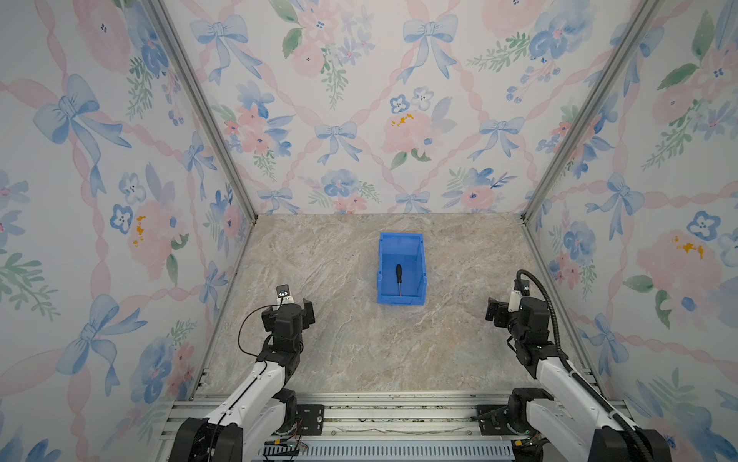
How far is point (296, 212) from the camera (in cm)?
125.2
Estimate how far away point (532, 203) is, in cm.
118.3
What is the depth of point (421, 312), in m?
0.953
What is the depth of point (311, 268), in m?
1.062
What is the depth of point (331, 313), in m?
0.949
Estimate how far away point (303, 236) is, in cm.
115.6
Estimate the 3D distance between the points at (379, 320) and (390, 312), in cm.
4.7
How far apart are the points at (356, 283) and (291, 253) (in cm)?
29.1
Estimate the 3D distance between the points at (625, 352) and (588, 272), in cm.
24.7
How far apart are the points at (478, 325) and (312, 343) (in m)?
0.531
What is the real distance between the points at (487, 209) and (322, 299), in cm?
79.0
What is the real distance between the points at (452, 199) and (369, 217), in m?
0.358
